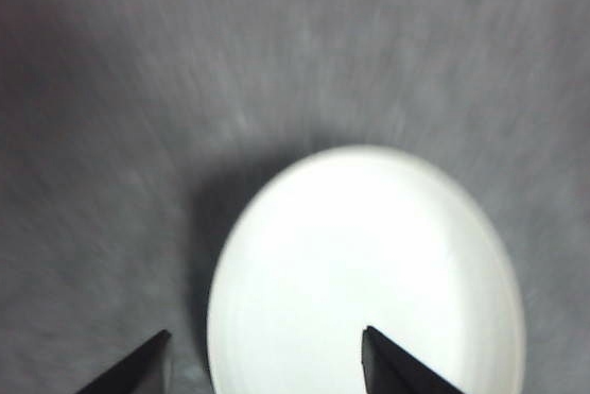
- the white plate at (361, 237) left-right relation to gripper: Right
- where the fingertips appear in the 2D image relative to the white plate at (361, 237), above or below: Below
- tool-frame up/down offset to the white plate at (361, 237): 4.3 cm down
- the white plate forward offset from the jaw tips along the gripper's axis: 18.1 cm
